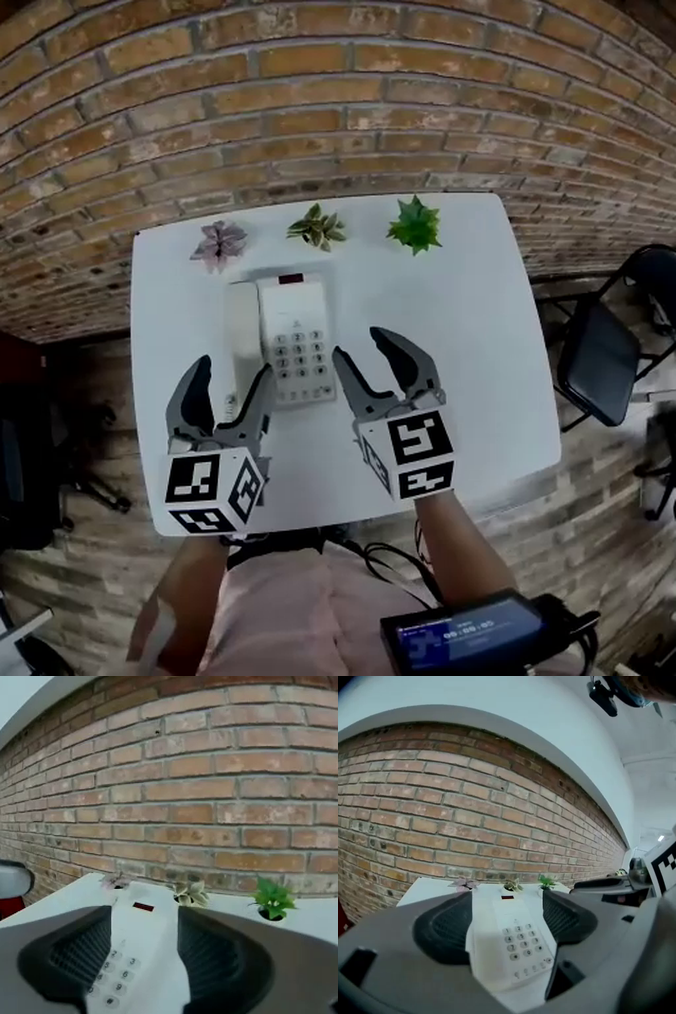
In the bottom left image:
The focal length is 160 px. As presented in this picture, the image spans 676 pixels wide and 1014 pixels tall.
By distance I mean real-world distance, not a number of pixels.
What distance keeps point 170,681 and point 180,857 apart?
0.481m

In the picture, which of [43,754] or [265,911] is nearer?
[265,911]

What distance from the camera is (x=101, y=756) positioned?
1.381 feet

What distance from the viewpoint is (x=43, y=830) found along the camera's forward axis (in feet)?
1.966

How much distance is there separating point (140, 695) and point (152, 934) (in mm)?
564

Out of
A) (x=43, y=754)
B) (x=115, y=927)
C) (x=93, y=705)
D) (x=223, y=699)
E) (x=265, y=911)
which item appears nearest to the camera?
(x=115, y=927)

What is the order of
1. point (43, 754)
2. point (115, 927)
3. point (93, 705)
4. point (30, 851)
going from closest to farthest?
point (115, 927) → point (93, 705) → point (43, 754) → point (30, 851)

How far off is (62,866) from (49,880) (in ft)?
0.609

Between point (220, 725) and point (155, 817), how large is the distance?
0.925ft

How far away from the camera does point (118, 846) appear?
0.480 meters

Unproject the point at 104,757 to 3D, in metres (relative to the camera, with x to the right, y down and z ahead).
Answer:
(-0.193, -0.266, 0.419)

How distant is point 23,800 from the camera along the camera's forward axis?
2.012 ft

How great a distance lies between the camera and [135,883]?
48.2 cm

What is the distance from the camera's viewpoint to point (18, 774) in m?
0.589

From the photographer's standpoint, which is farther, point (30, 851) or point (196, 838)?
point (30, 851)

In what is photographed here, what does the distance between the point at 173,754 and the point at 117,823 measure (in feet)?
0.840

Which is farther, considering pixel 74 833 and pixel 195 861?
pixel 74 833

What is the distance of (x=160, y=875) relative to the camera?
0.460 m

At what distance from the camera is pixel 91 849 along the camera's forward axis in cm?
52.1

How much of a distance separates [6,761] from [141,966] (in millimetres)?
1257

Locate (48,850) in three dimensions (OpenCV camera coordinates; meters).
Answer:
(-0.557, 0.036, 0.619)

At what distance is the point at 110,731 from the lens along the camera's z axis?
39.1 centimetres

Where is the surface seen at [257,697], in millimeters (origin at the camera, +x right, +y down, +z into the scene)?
(222, -333, 269)
